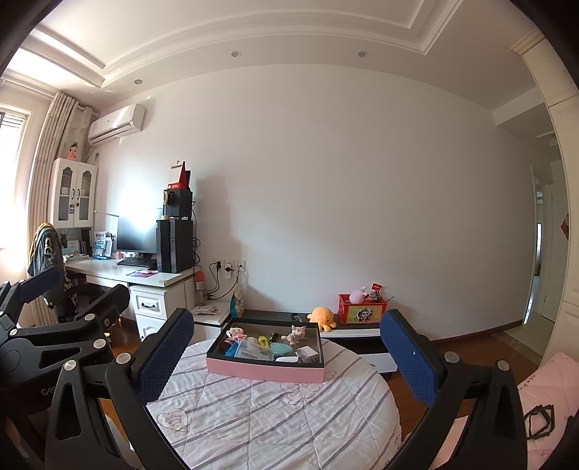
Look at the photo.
How much distance separates the camera from point (104, 226)?
=> 178 cm.
Point (465, 216) nearer to the lens than point (366, 365)?
=> No.
I'd like the distance from the camera to point (329, 190).
=> 163 cm.
the depth at point (424, 242)?
=> 160 cm.
how far away is point (257, 74) from the camera in this shot
=> 159 cm.
